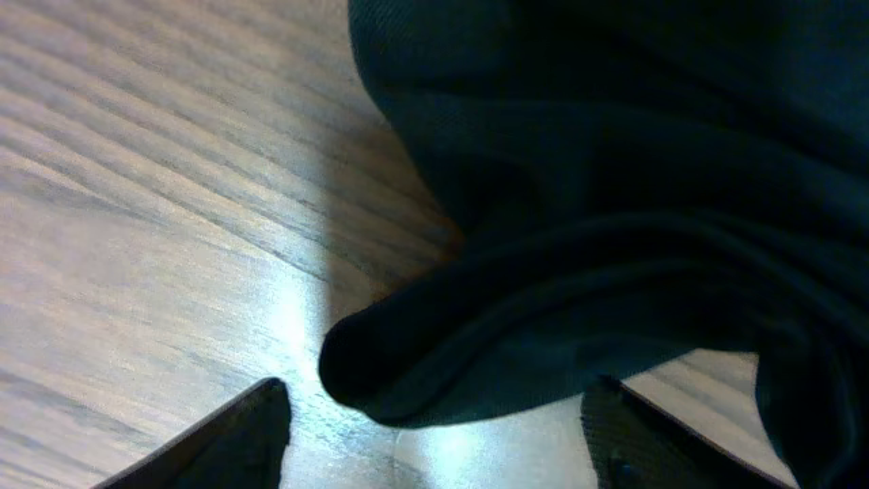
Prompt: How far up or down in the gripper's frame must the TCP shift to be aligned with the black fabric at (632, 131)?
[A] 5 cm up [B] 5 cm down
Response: A

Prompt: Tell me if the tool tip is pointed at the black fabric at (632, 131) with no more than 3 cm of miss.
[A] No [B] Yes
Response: A

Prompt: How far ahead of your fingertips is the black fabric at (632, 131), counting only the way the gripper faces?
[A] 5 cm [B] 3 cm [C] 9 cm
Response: B

